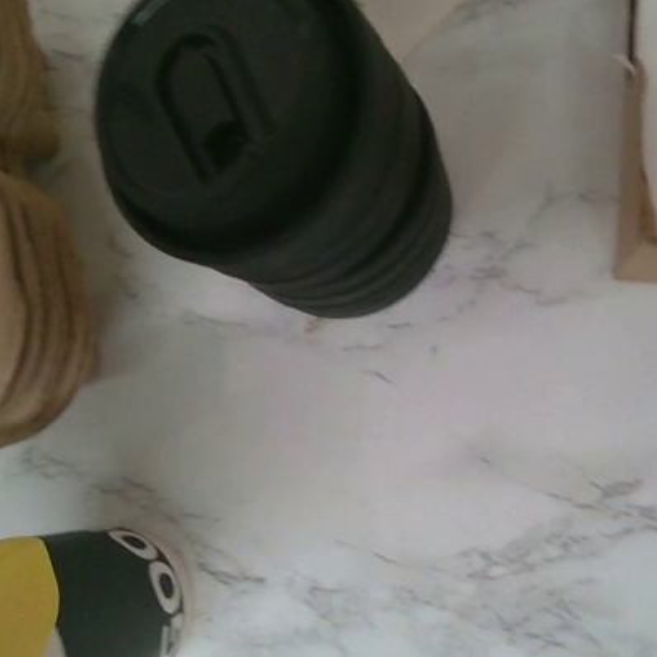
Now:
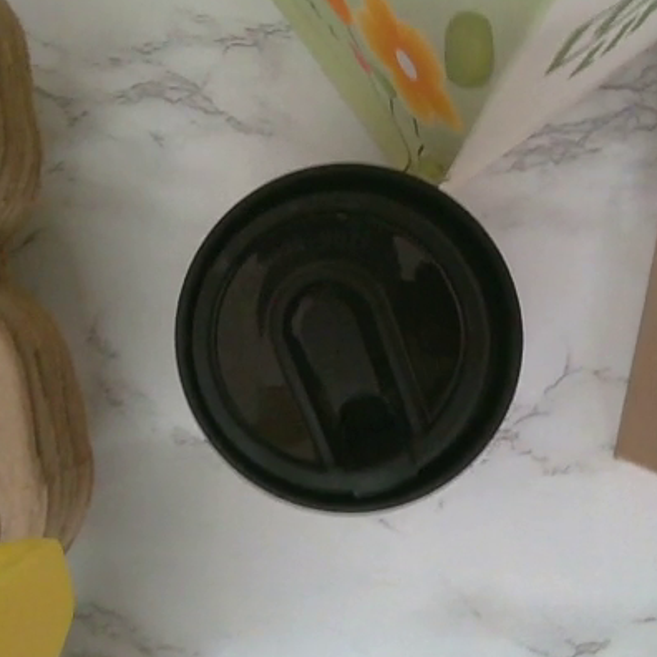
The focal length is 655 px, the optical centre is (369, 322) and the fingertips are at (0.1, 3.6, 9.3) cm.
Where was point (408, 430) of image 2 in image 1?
[249, 133]
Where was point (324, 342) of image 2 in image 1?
[188, 91]
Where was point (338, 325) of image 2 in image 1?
[200, 76]
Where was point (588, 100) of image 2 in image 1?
out of view
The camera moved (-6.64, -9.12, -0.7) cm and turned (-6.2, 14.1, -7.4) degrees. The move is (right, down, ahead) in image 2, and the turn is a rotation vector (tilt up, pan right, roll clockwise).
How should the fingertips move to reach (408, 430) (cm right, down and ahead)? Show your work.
In image 1: (249, 133)
Lens distortion: small
With the camera's turn undone = (249, 133) rotated by (6.2, -14.1, 7.4) degrees = (97, 8)
Shift in y = 8 - 430 = -422 px
Pixels from centre = 8 - 322 = -314 px
Depth = (focal length · move down - pixels from centre · move ahead) / shift = (655 · (-9.12) - (-314) · (-0.7)) / (-422) = (-5973.6 - 219.8) / (-422) = -6193.4 / (-422) = 14.7 cm
Right of the camera = (x - centre x) · depth / focal length = (408 - 369) · 14.7 / 655 = 0.9 cm
Down from the camera = (y - centre y) · depth / focal length = (430 - 322) · 14.7 / 655 = 2.4 cm
From the fingertips = (right, down, depth) - fingertips = (0.9, 2.4, 14.7) - (0.1, 3.6, 9.3) = (0.8, -1.2, 5.4) cm
Between the fingers? no
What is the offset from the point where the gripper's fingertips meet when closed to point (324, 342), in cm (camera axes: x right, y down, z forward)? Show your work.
In image 1: (188, 91)
Lens distortion: small
With the camera's turn undone = (188, 91) rotated by (6.2, -14.1, 7.4) degrees = (26, -59)
Shift in y = -59 - 342 = -401 px
Pixels from centre = -59 - 322 = -381 px
Depth = (focal length · move down - pixels from centre · move ahead) / shift = (655 · (-9.12) - (-381) · (-0.7)) / (-401) = (-5973.6 - 266.7) / (-401) = -6240.3 / (-401) = 15.6 cm
Right of the camera = (x - centre x) · depth / focal length = (324 - 369) · 15.6 / 655 = -1.1 cm
Down from the camera = (y - centre y) · depth / focal length = (342 - 322) · 15.6 / 655 = 0.5 cm
From the fingertips = (right, down, depth) - fingertips = (-1.1, 0.5, 15.6) - (0.1, 3.6, 9.3) = (-1.2, -3.1, 6.3) cm
Between the fingers? no
